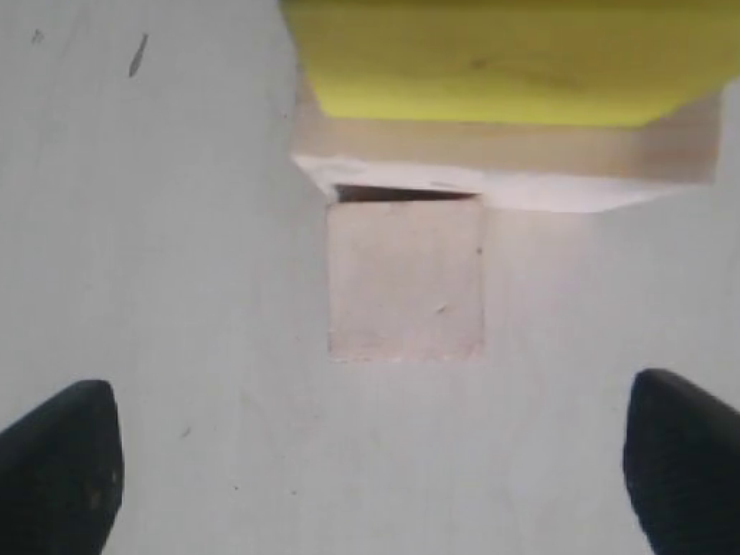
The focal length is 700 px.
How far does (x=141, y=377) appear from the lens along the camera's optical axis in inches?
8.70

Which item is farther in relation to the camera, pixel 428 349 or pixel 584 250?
pixel 584 250

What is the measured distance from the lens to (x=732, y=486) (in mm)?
92

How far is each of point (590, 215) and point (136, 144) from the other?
0.142 m

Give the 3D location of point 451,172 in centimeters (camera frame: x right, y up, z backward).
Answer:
(1.7, 2.1, -14.4)

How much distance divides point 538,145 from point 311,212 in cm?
9.8

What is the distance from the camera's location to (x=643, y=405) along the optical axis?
0.115 meters

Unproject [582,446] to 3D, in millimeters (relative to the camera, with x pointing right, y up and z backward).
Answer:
(63, -50, -216)

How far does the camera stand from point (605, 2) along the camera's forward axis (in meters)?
0.072

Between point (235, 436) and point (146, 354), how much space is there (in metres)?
0.037

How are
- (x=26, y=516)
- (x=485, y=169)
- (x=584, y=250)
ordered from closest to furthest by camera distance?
1. (x=26, y=516)
2. (x=485, y=169)
3. (x=584, y=250)

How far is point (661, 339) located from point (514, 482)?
6.1 centimetres

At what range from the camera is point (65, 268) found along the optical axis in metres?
0.221

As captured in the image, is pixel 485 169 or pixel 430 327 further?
pixel 430 327

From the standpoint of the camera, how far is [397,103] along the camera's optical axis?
11.8 centimetres

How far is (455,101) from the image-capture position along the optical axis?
11.5 centimetres

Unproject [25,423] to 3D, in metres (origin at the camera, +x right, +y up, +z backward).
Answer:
(-0.048, -0.020, -0.101)

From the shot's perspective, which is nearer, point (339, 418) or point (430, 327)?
point (430, 327)

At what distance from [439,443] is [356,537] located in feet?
0.122

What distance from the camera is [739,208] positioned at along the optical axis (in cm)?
21.2

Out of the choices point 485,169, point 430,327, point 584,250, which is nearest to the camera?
point 485,169

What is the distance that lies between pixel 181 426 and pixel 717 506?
16.3cm

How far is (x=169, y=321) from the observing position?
0.220 metres
